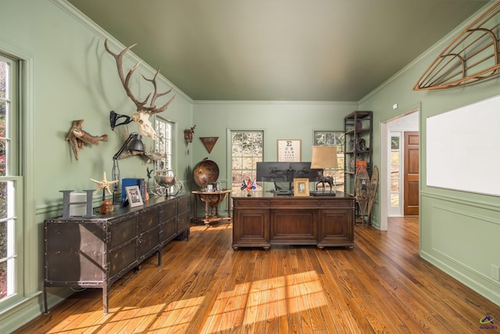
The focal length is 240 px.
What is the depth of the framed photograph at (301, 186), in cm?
367.8
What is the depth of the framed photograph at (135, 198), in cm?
266.2
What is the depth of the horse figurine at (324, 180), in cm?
378.9
